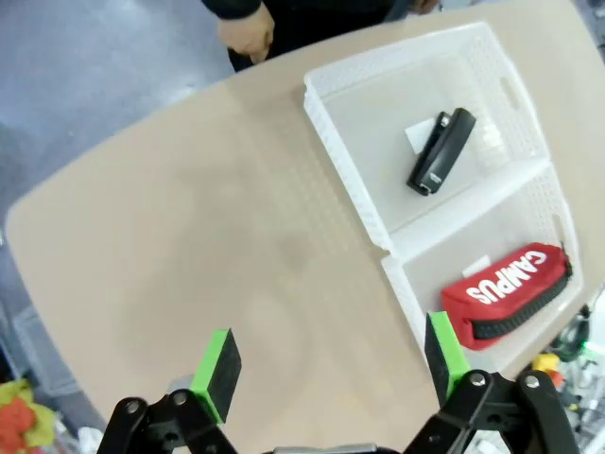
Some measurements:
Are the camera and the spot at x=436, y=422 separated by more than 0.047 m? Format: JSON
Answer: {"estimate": true}
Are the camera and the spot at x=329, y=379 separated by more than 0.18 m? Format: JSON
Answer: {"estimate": true}
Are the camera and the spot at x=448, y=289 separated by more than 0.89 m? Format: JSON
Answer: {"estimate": false}
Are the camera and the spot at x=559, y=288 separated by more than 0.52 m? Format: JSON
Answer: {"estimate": false}
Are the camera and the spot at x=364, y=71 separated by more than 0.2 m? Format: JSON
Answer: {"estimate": true}
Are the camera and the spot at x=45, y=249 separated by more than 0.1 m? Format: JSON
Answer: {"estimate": true}
